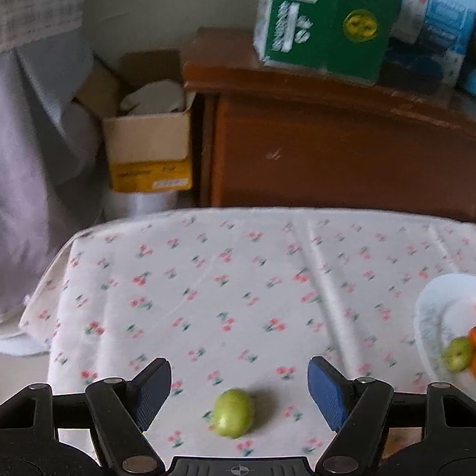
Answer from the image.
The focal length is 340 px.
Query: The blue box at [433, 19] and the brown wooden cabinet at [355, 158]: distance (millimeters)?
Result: Close to 344mm.
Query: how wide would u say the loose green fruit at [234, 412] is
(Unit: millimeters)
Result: That'd be about 29mm.
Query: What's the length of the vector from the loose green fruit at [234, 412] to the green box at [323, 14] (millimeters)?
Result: approx 329mm
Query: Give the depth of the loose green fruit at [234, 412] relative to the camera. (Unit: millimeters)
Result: Depth: 212mm.
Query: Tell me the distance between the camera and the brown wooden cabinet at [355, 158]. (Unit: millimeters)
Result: Looks like 352mm.
